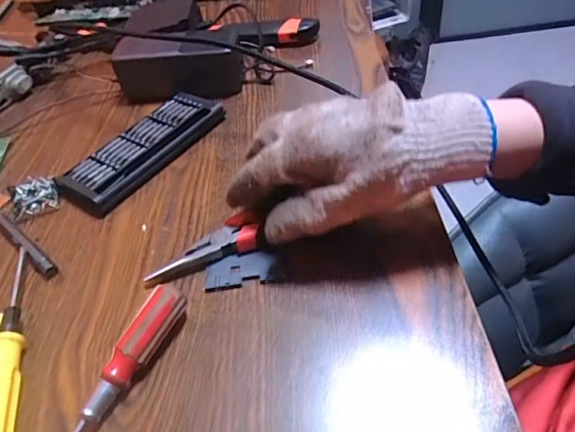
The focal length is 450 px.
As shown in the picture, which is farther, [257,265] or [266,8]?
[266,8]

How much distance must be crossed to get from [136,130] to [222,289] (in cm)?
20.5

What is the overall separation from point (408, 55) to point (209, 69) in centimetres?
145.3

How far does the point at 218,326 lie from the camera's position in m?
0.290

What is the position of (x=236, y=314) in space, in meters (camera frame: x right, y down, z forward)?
(-0.033, 0.064, 0.296)

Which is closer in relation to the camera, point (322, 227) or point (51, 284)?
point (322, 227)

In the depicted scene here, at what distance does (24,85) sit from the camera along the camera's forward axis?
20.29 inches

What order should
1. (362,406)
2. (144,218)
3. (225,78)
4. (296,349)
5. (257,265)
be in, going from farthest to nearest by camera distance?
(225,78), (144,218), (257,265), (296,349), (362,406)

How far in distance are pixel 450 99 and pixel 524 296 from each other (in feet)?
1.154

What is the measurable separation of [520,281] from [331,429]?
1.246ft

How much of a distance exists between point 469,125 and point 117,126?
352 millimetres

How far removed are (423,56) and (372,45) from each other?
1.330m

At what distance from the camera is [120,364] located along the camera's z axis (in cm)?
25.5

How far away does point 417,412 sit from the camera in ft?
0.796

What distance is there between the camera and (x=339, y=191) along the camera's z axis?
10.65 inches

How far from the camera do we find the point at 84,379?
0.900ft

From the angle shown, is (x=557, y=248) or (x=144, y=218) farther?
(x=557, y=248)

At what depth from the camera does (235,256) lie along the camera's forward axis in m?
0.326

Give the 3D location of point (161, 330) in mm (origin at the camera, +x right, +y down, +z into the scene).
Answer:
(-75, 69, 273)

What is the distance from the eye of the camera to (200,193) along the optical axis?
14.98 inches

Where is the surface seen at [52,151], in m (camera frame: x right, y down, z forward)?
(-0.232, -0.063, 0.448)

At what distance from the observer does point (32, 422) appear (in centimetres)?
25.9

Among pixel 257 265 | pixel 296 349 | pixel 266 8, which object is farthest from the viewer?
pixel 266 8
